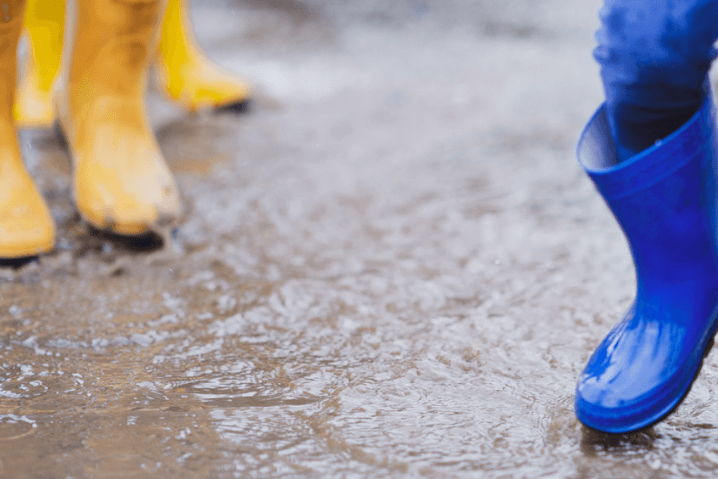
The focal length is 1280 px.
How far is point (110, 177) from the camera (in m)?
1.466
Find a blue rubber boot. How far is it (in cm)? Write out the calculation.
Position in the image: (667, 269)
Edges: (644, 426), (707, 99)
Size in pixels = sqrt((707 - 644)^2 + (426 - 99)^2) = 333 px
Real size ≈ 25.7 cm
Depth = focal length * real size / size in pixels = 1280 * 25.7 / 333 = 98.8 cm
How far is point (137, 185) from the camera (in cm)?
145.8
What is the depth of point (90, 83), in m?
1.503
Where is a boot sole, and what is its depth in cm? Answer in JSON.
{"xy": [709, 345], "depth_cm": 104.4}
